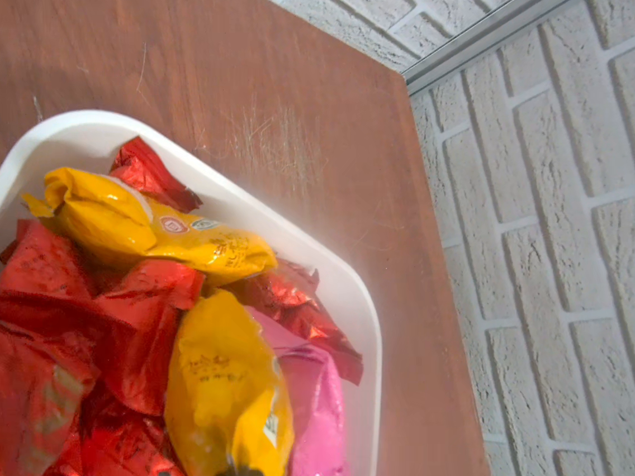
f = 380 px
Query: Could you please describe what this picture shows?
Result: A white container filled with red, yellow and pink shiny wrapped packets sits on a scratched brown wooden surface beside a pale brick-patterned surface.
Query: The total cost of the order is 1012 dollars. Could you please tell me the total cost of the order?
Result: 1012 dollars
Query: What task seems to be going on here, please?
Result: Picking or placing wrapped packets
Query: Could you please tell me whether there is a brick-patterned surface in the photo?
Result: Yes, there is a pale brick-patterned surface on the right side.
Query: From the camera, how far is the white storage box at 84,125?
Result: Approximately 15 centimetres.
